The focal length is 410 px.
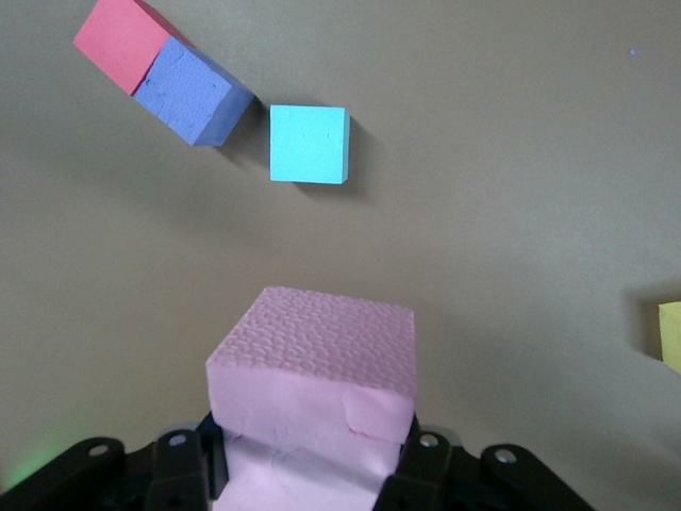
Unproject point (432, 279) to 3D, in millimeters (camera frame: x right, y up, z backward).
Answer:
(88, -19, -411)

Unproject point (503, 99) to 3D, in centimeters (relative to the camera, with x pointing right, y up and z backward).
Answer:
(14.2, 14.3, -36.5)

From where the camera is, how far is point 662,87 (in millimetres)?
353

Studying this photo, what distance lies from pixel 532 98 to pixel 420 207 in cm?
13.5

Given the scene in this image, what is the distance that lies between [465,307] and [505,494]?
0.329 m

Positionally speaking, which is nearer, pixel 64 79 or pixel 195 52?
pixel 195 52

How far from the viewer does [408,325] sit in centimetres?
13.8

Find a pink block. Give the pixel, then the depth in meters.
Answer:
[314,362], 0.115 meters

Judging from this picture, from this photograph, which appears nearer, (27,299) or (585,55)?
(585,55)

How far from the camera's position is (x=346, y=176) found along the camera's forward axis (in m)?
0.387

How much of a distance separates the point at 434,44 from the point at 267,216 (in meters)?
0.219

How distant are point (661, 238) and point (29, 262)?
2.105 feet

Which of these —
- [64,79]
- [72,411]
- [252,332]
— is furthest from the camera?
[72,411]

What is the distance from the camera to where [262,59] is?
0.373 meters

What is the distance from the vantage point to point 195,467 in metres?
0.098

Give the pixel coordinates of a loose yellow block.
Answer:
[670,336]

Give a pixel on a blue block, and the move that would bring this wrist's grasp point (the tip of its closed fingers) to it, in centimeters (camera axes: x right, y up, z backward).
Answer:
(308, 144), offset (-1.8, 15.5, -16.5)

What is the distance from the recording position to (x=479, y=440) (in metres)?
0.452

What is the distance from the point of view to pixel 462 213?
39.3cm

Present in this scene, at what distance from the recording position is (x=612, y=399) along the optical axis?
428 mm
